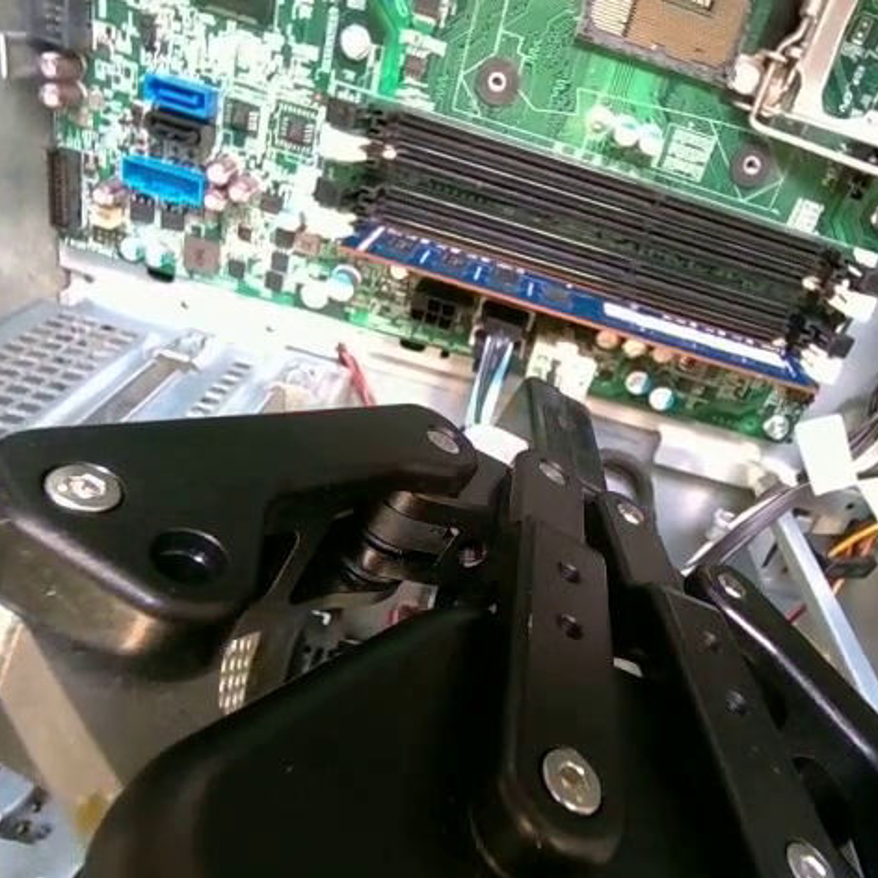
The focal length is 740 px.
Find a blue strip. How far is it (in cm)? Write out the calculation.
Location: (402, 250)
Edge pixels: (355, 234), (804, 374)
Size in pixels = sqrt((804 - 355)^2 + (374 - 234)^2) = 470 px
Physical size: about 13.1 cm
Depth = focal length * physical size / size in pixels = 740 * 13.1 / 470 = 20.6 cm
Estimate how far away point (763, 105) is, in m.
0.196
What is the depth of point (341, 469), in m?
0.093
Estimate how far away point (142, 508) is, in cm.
7.2
